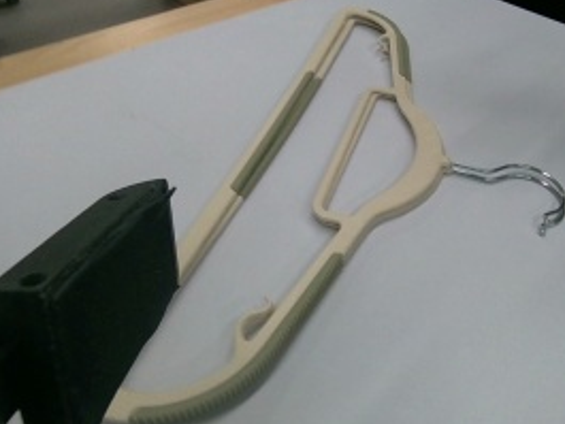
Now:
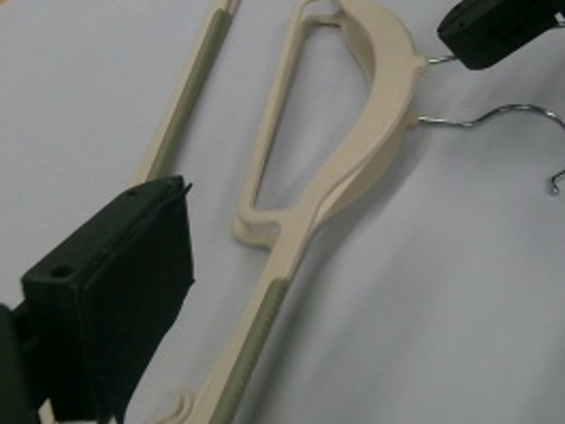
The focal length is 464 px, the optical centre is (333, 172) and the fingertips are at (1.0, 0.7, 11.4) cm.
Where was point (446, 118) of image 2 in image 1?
[473, 169]
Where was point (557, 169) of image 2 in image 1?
[548, 220]
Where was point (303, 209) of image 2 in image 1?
[358, 219]
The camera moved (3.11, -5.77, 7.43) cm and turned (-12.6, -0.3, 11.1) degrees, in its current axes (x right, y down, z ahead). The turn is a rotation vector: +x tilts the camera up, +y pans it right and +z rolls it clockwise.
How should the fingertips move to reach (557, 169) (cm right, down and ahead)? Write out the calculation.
Same point in image 1: (548, 220)
Lens distortion: small
Without the rotation = (548, 220) rotated by (12.6, 0.3, -11.1) degrees = (549, 75)
Disparity in y = 75 - 169 = -94 px
Pixels from centre = 75 - 172 = -97 px
Depth = (focal length * move down - pixels from centre * move ahead) / disparity = (464 * (-5.77) - (-97) * 7.43) / (-94) = (-2677.28 - (-720.71)) / (-94) = -1956.57 / (-94) = 20.8 cm
Right of the camera = (x - centre x) * depth / focal length = (557 - 333) * 20.8 / 464 = 10.0 cm
Down from the camera = (y - centre y) * depth / focal length = (169 - 172) * 20.8 / 464 = -0.1 cm
From the fingertips = (right, down, depth) - fingertips = (10.0, -0.1, 20.8) - (1.0, 0.7, 11.4) = (9.0, -0.8, 9.4) cm
Between the fingers? no
